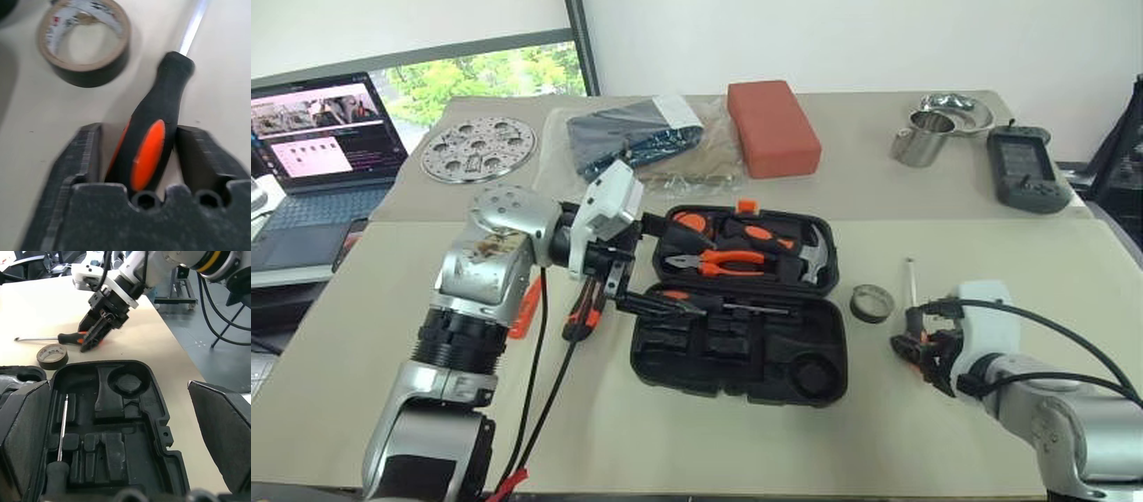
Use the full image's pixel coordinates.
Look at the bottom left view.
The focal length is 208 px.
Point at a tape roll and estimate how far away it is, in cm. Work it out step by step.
Location: (51, 356)
Edge pixels: (38, 364), (66, 350)
Span in the image = sqrt((66 - 38)^2 + (364 - 350)^2) = 31 px
Real span ≈ 5.2 cm
Depth = focal length * real span / span in the image = 208 * 5.2 / 31 = 34.9 cm
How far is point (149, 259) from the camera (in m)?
0.280
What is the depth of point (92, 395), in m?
0.276
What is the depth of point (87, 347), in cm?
36.4
